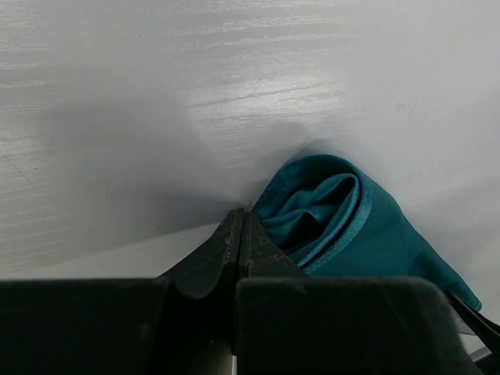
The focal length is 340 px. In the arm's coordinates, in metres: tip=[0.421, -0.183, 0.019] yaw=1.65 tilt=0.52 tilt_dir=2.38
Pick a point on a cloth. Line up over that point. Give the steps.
Cloth: at (338, 226)
Where the gripper would land: (240, 209)
Offset right in the picture ≈ 0.030 m
Offset up in the picture ≈ 0.004 m
Picture right, in the arm's axes = (cos(yaw), sin(yaw)) = (cos(1.65), sin(1.65)) = (-0.079, 0.997)
Picture up, in the arm's axes = (-sin(yaw), cos(yaw)) = (-0.997, -0.079)
Move = offset right * picture right + offset up * picture up = 0.030 * (-0.079, 0.997) + 0.004 * (-0.997, -0.079) = (-0.006, 0.030) m
Goal = tip + move = (0.421, -0.183) + (-0.006, 0.030) = (0.415, -0.153) m
Length of the move = sqrt((-0.006)^2 + 0.030^2) = 0.031 m
Lined up already (within 0.02 m)? 0.031 >= 0.02, so no
